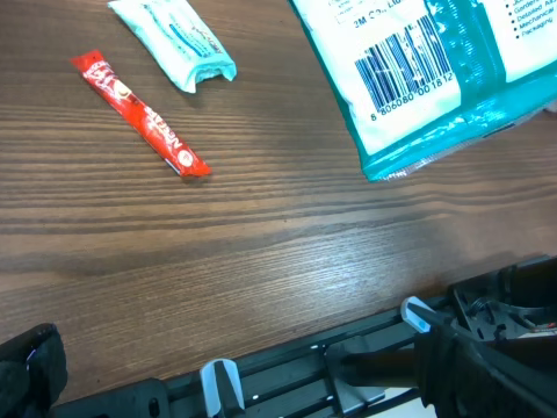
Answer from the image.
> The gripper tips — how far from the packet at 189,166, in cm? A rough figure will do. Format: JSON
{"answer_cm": 25}
